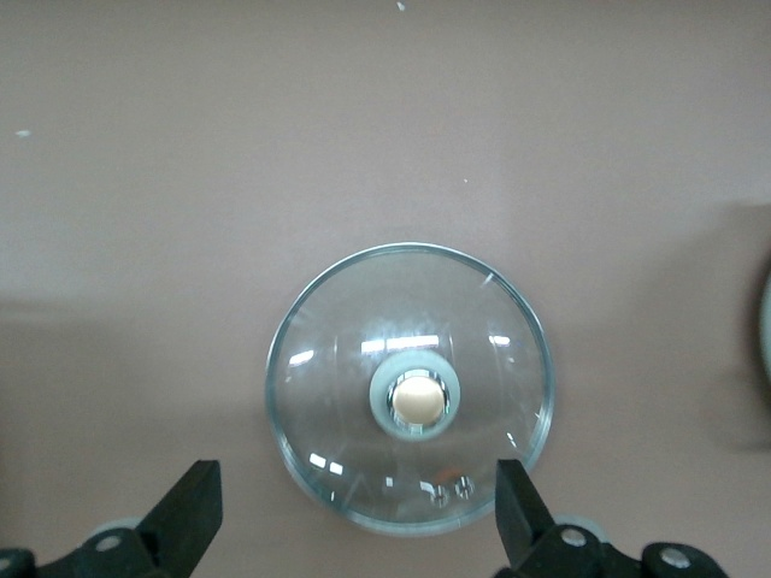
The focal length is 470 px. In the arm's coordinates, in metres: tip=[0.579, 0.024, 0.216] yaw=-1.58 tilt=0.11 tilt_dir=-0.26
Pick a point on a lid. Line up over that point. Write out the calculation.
Lid: at (410, 385)
Where the gripper would land: (370, 372)
Error right in the image ≈ 0.029 m
Error up in the image ≈ -0.002 m
Image right, in the arm's axes = (cos(yaw), sin(yaw)) = (cos(-1.58), sin(-1.58)) = (-0.009, -1.000)
Image up, in the arm's axes = (-sin(yaw), cos(yaw)) = (1.000, -0.009)
Move = error right · image right + error up · image up = 0.029 · (-0.009, -1.000) + (-0.002) · (1.000, -0.009) = (-0.002, -0.029) m
New position = tip + move = (0.579, 0.024) + (-0.002, -0.029) = (0.577, -0.005) m
Length of the move = √((-0.002)² + (-0.029)²) = 0.029 m
Lined up before the move (within 0.02 m)? 0.029 ≥ 0.02, so no
